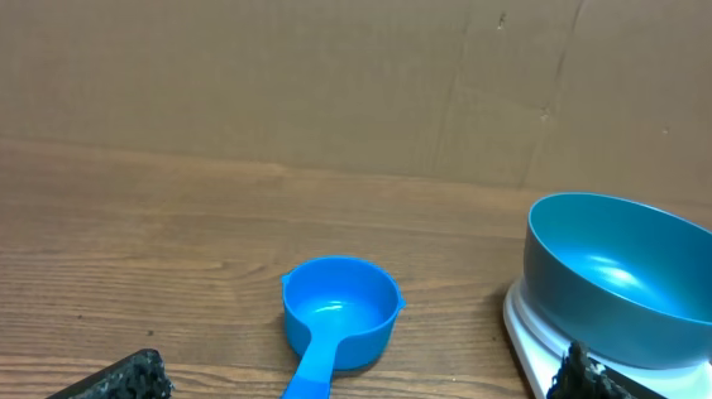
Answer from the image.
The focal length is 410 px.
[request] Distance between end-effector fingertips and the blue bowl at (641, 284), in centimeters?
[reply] 36.0cm
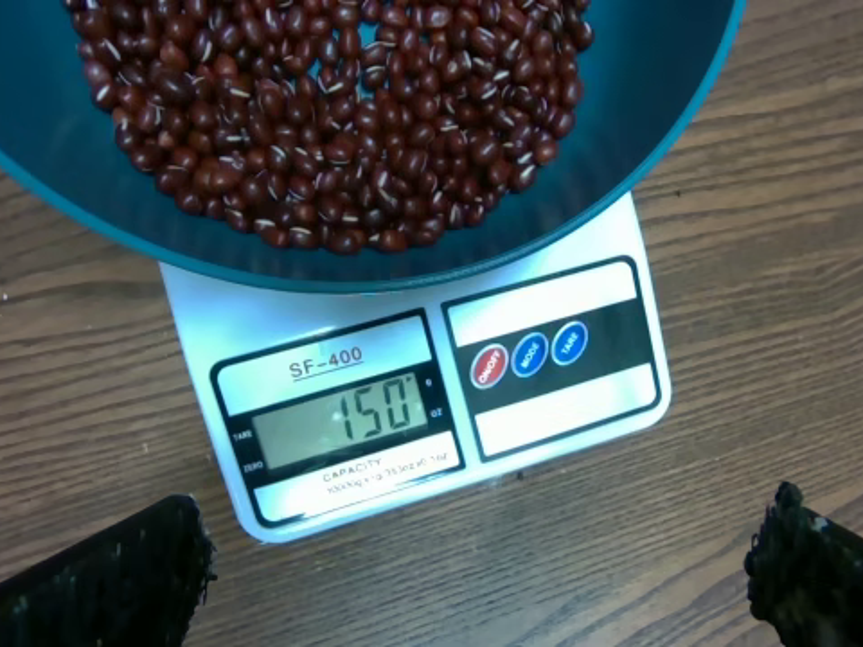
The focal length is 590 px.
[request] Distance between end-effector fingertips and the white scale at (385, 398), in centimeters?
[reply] 9.9cm
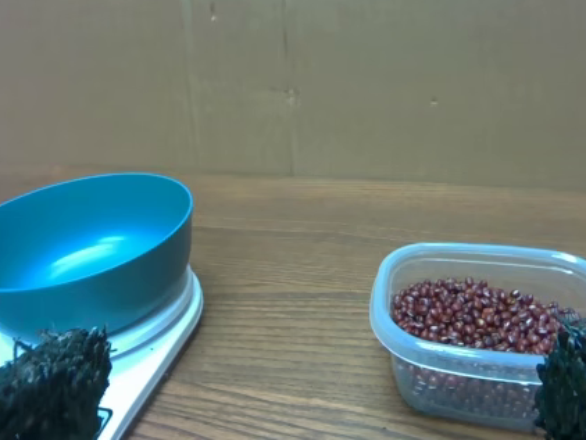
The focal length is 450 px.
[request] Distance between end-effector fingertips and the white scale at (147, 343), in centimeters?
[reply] 27.4cm
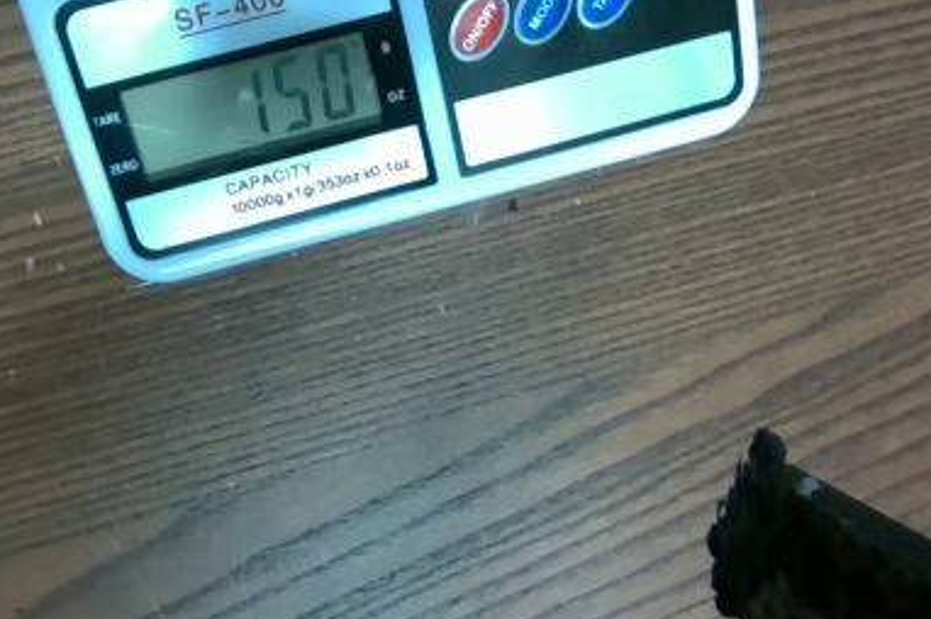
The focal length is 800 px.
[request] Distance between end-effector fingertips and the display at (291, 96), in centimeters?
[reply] 9.4cm
